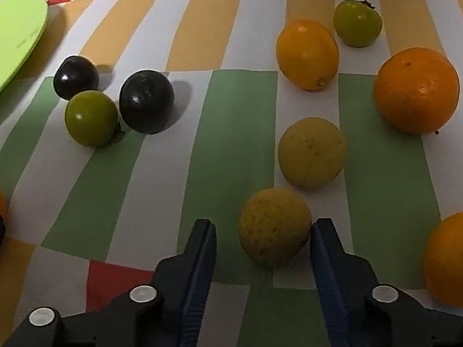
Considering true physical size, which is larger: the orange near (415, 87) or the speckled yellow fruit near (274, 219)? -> the orange
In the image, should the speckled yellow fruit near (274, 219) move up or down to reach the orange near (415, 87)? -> up
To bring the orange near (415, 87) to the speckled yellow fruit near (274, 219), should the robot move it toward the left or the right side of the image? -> left
